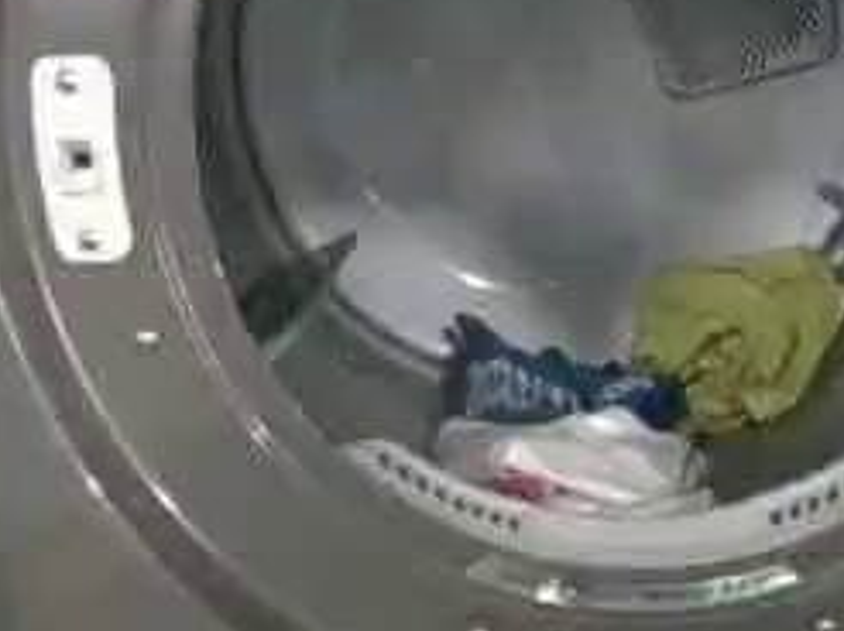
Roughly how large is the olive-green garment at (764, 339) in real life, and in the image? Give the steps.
Actual span ≈ 3.3 cm
Edge pixels: (640, 360), (843, 326)
Span in pixels = √((843 − 640)² + (360 − 326)²) = 206 px
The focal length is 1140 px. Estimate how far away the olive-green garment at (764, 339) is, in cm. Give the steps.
Distance = focal length × actual span ÷ span in pixels = 1140 × 3.3 ÷ 206 = 18.3 cm
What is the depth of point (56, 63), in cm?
8.4
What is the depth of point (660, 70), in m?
0.193
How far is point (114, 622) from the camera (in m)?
0.096
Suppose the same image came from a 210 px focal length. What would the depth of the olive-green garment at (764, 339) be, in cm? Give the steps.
Distance = focal length × actual span ÷ span in pixels = 210 × 3.3 ÷ 206 = 3.4 cm
